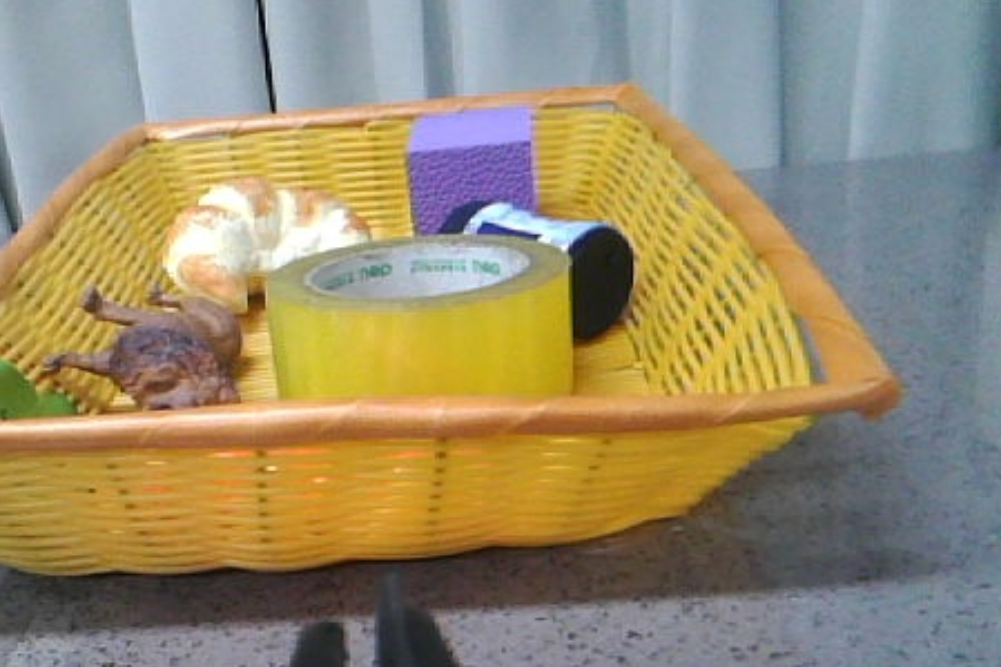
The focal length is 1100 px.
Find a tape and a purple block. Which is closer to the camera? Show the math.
Tape: pixel (418, 317), depth ≈ 34.9 cm
Purple block: pixel (473, 163), depth ≈ 52.1 cm
Compare the depths: 34.9 < 52.1
Closer to the camera: tape
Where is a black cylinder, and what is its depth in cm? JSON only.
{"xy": [603, 282], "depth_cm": 44.5}
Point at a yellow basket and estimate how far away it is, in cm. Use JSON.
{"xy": [315, 480], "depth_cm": 27.7}
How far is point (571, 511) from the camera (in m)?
0.296
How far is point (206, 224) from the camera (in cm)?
50.8
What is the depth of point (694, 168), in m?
0.440
